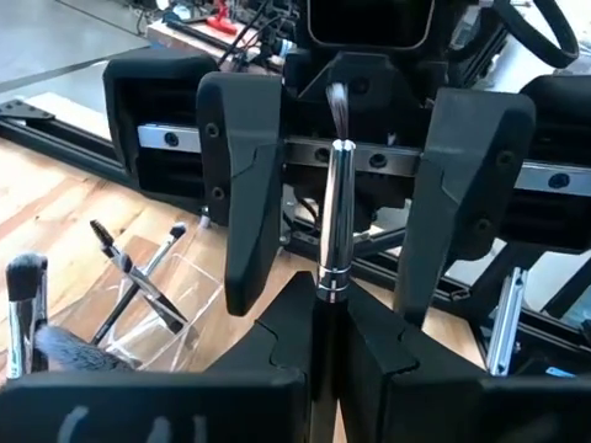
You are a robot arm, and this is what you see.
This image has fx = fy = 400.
nearer item, the surface at (48, 217) vs the surface at (368, 410)	surface at (368, 410)
the surface at (458, 348) depth from viewpoint (cm)	53.0
camera-nearest of the surface at (267, 86) and the surface at (15, 234)	surface at (267, 86)
the surface at (335, 347) z-depth (cm)	8.6
